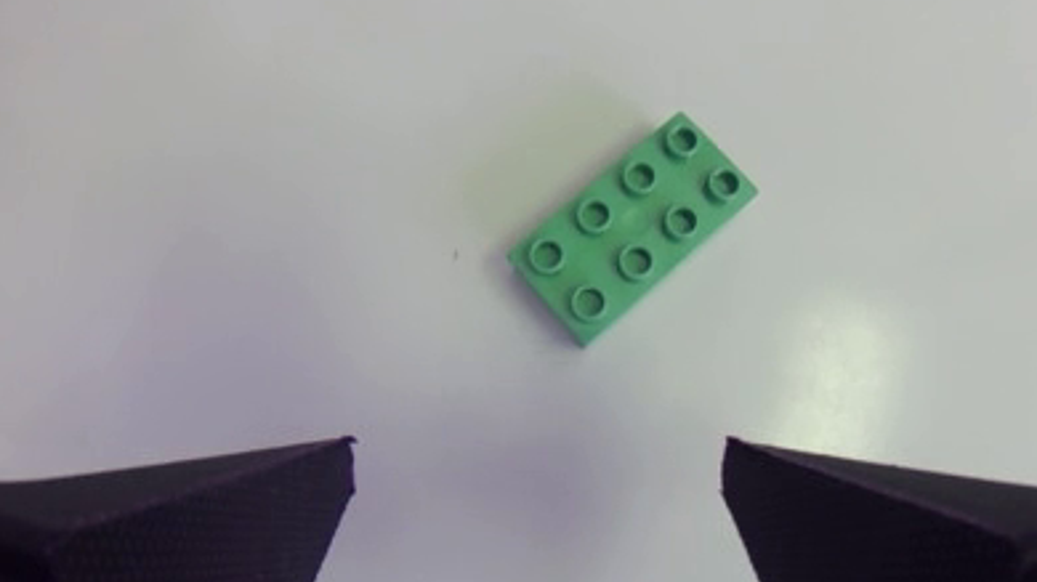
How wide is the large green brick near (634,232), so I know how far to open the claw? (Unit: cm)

3.1 centimeters

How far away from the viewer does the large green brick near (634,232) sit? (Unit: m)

0.154 meters

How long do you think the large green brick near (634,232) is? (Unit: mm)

62 millimeters

